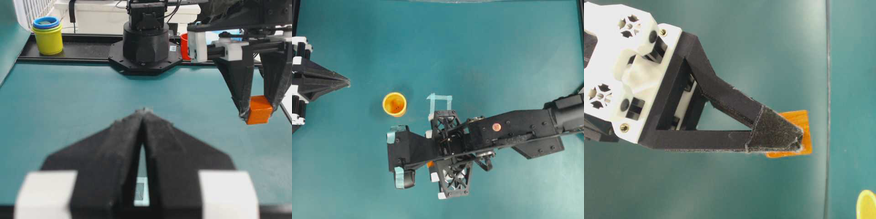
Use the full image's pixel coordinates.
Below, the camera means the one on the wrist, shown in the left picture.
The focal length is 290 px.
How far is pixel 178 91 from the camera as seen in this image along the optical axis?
0.70 m

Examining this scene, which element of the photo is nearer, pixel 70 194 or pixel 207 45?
pixel 70 194

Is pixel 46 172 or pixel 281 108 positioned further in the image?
pixel 281 108

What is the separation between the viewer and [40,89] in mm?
697

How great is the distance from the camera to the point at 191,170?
6.6 cm

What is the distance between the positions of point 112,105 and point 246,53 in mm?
384

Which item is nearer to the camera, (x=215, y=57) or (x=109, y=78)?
(x=215, y=57)

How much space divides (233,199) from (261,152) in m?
0.53

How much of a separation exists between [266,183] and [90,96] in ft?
1.34

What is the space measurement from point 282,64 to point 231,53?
55 millimetres

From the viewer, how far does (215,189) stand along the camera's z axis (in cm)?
6.1

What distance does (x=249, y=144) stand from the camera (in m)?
0.56

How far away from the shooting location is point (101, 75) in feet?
2.47

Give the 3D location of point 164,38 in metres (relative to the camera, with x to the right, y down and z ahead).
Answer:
(0.063, -0.182, 0.759)

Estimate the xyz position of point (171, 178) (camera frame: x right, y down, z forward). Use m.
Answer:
(0.007, 0.016, 0.064)

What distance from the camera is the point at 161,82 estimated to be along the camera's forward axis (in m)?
0.73

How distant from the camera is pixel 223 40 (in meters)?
0.31

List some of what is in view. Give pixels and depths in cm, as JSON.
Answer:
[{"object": "block", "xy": [258, 109], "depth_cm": 31.7}]
